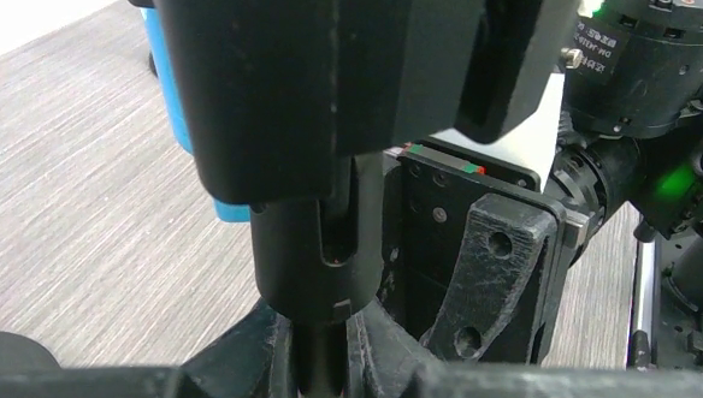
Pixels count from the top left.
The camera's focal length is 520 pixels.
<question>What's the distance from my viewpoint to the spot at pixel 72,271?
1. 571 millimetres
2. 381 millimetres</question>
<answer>2</answer>
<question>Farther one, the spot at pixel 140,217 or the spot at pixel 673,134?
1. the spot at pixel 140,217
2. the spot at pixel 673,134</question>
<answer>1</answer>
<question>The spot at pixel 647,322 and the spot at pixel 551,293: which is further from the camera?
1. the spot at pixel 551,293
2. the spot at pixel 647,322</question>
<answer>2</answer>
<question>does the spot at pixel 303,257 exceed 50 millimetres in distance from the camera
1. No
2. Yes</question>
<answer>2</answer>
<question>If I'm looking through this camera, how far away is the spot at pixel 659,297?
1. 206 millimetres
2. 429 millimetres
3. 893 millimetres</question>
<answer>2</answer>
